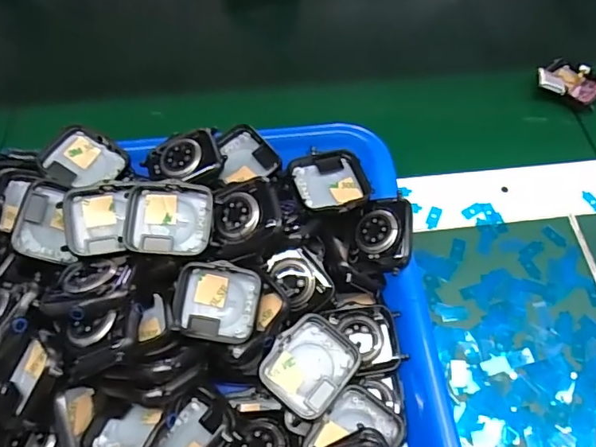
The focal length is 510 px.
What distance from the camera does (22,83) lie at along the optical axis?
1.82 meters

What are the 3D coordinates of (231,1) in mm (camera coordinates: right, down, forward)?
(-115, -384, 889)

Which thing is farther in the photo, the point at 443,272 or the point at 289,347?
the point at 443,272

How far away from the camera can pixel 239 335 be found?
25.2cm

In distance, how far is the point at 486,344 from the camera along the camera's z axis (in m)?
0.28

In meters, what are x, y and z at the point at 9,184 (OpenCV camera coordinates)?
(-0.159, -0.021, 0.291)

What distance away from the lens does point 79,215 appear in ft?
0.88

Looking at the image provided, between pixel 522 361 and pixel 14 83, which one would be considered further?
pixel 14 83

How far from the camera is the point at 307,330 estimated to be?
254 mm

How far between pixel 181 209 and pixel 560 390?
22.5 centimetres

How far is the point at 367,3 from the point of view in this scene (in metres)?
2.57

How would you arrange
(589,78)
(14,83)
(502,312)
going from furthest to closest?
(14,83) → (589,78) → (502,312)

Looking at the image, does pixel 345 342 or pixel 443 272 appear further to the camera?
pixel 443 272

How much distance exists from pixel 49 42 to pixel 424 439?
247.8 centimetres

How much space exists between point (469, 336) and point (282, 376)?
0.11 m

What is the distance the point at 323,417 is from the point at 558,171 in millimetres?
231

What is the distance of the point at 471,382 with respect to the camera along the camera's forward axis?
0.27 metres

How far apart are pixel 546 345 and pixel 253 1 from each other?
0.78 m

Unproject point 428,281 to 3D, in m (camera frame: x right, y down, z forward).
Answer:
(0.078, 0.035, 0.301)

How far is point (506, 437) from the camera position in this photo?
257 mm

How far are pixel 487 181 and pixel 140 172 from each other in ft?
0.72

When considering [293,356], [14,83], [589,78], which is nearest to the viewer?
[293,356]

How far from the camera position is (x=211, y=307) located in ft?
0.86
